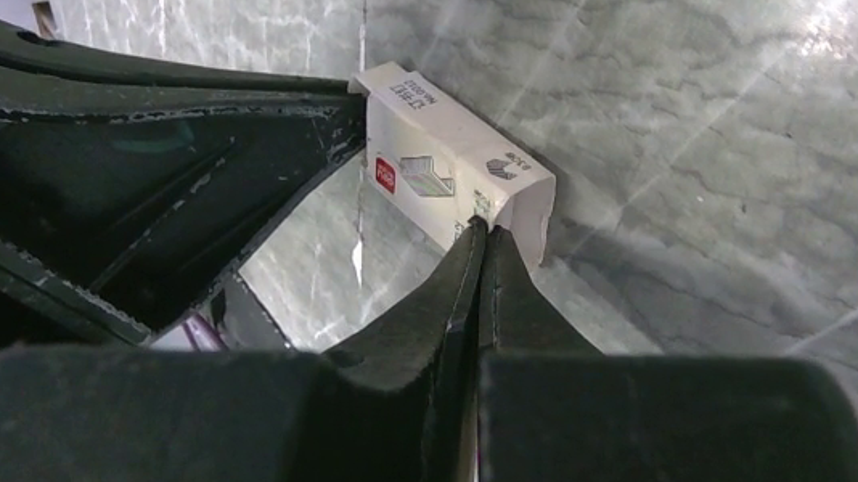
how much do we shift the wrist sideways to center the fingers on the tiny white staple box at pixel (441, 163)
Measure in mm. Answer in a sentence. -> Measured left/right from the fingertips, the tiny white staple box at pixel (441, 163) sits 11 mm to the left.
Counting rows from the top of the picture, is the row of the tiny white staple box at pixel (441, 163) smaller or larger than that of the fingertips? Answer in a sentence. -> The row number is smaller for the tiny white staple box at pixel (441, 163).
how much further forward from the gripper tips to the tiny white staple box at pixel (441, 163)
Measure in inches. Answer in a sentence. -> The approach-axis offset between the TCP and the tiny white staple box at pixel (441, 163) is 0.6 in.
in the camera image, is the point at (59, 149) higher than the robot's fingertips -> Yes.
